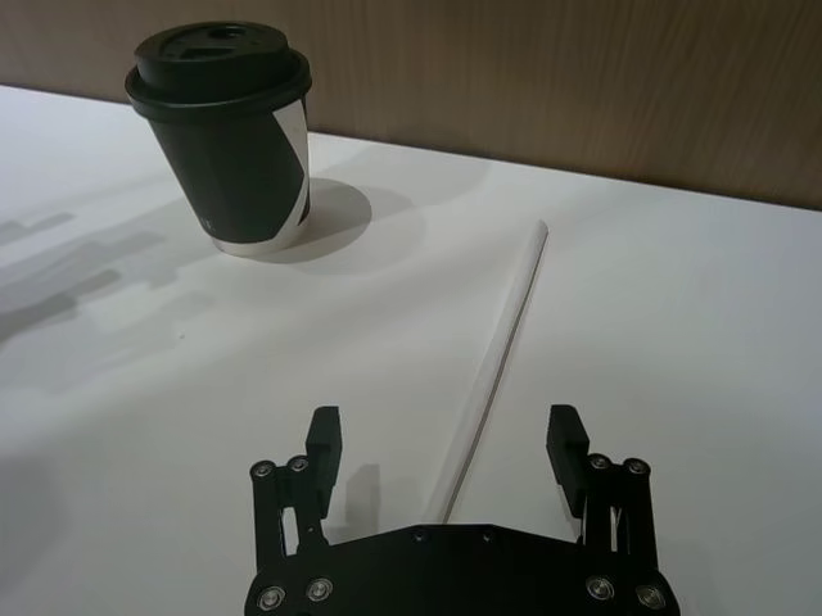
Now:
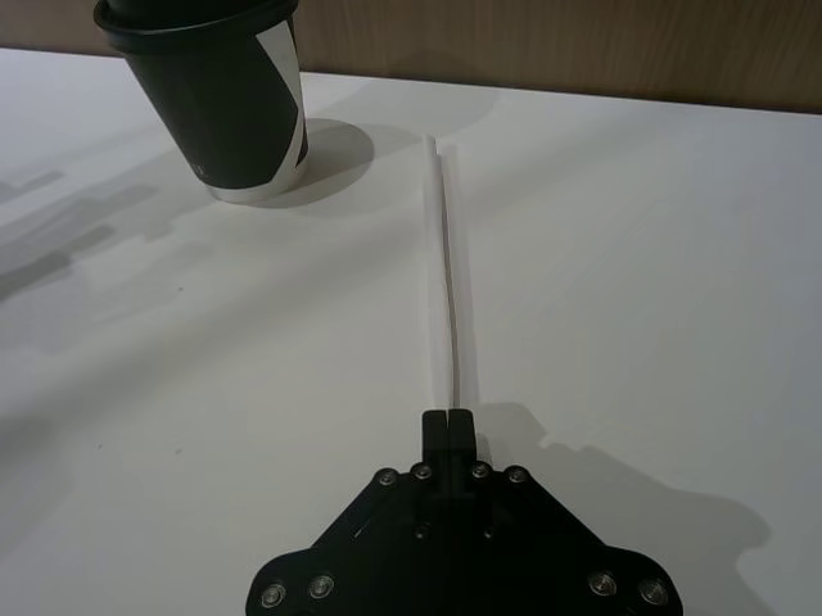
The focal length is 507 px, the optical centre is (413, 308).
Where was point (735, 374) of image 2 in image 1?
[697, 445]
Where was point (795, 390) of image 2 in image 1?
[751, 463]
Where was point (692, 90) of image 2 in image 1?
[665, 174]
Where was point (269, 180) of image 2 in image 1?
[272, 236]
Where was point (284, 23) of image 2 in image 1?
[298, 102]
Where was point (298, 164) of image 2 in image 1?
[300, 223]
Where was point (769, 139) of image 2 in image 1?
[733, 224]
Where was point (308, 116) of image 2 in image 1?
[312, 177]
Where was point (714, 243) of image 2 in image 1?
[682, 319]
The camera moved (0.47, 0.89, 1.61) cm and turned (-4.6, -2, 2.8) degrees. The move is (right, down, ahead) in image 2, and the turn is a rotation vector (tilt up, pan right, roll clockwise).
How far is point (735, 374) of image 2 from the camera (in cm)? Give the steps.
Match in image 1: (697, 445)
Lens distortion: small
With the camera's turn undone = (697, 445) rotated by (4.6, 2, -2.8) degrees = (721, 390)
Parallax in y = 390 − 374 = 16 px
Pixels from centre = 390 − 308 = 82 px
Depth = (focal length × move down − pixels from centre × move ahead) / parallax = (507 × 0.89 − 82 × 1.61) / 16 = (451.23 − 132.02) / 16 = 319.21 / 16 = 20.0 cm
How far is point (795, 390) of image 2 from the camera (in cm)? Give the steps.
Match in image 1: (751, 463)
Lens distortion: small
With the camera's turn undone = (751, 463) rotated by (4.6, 2, -2.8) degrees = (776, 406)
Parallax in x = 776 − 795 = -19 px
Pixels from centre = 776 − 413 = 363 px
Depth = (focal length × move right − pixels from centre × move ahead) / parallax = (507 × 0.47 − 363 × 1.61) / (-19) = (238.29 − 584.43) / (-19) = -346.14 / (-19) = 18.2 cm
